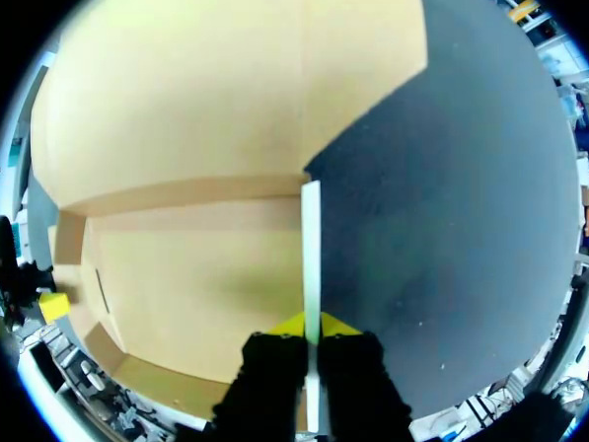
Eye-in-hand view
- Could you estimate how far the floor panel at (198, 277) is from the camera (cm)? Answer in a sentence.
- That's 11.1 centimeters.
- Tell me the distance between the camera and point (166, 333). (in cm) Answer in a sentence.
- I'd say 11.8 centimeters.
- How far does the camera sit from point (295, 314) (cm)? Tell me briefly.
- About 10.9 centimeters.
